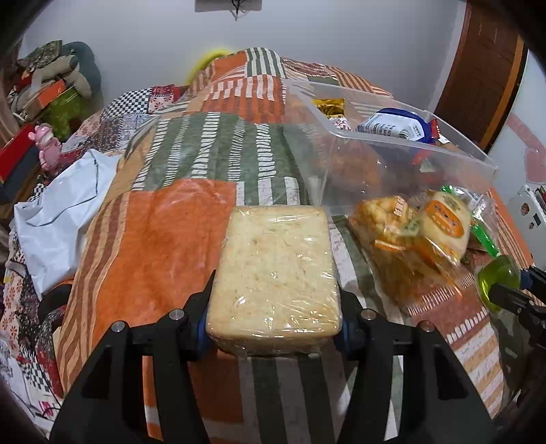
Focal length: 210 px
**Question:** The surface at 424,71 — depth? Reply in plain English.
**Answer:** The distance from the camera to the surface at 424,71 is 121.9 cm.

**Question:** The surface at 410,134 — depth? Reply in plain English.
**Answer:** The distance from the camera to the surface at 410,134 is 13.5 cm.

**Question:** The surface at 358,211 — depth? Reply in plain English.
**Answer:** The distance from the camera to the surface at 358,211 is 14.2 cm.

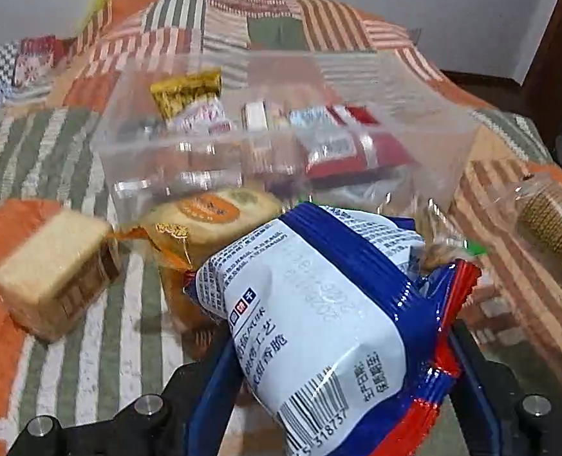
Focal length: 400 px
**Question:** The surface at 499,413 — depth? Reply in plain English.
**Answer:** The distance from the camera to the surface at 499,413 is 6.5 cm.

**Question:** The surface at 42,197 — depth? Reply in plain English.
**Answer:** The distance from the camera to the surface at 42,197 is 28.3 cm.

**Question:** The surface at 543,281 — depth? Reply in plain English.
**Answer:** The distance from the camera to the surface at 543,281 is 23.9 cm.

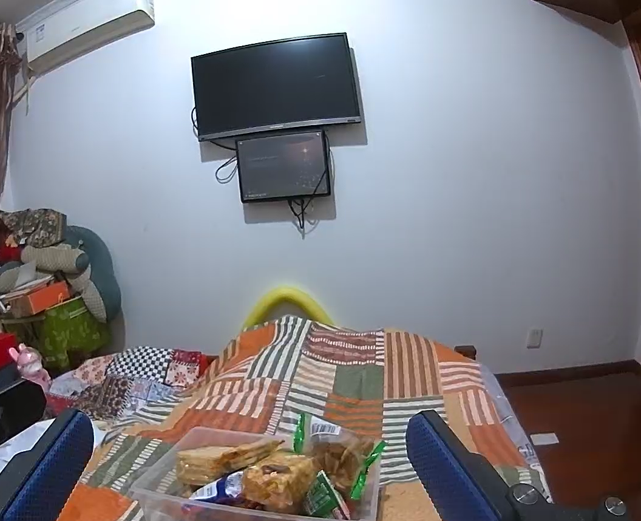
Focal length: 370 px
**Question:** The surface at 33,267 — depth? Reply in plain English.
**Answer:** The distance from the camera to the surface at 33,267 is 144.5 cm.

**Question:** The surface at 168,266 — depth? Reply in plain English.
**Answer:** The distance from the camera to the surface at 168,266 is 174.2 cm.

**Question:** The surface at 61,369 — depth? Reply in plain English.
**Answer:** The distance from the camera to the surface at 61,369 is 134.7 cm.

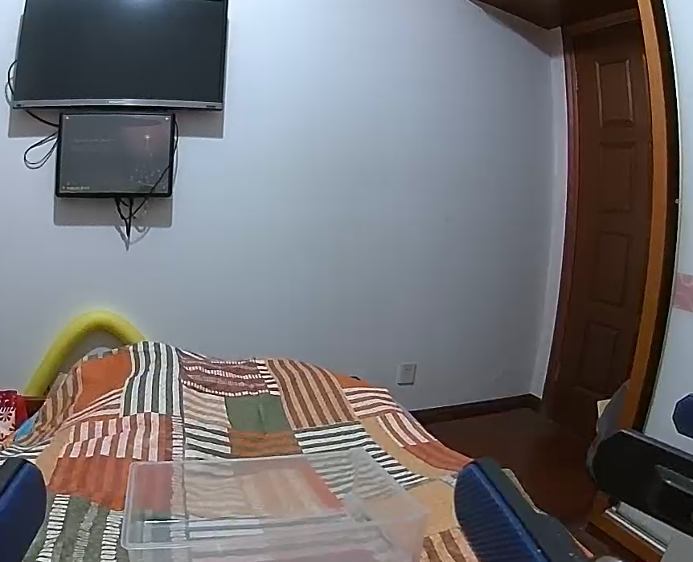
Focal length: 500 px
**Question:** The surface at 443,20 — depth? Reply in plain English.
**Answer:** The distance from the camera to the surface at 443,20 is 200.1 cm.

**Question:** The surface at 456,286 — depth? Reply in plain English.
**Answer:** The distance from the camera to the surface at 456,286 is 219.8 cm.

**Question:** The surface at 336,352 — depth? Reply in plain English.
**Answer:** The distance from the camera to the surface at 336,352 is 198.3 cm.

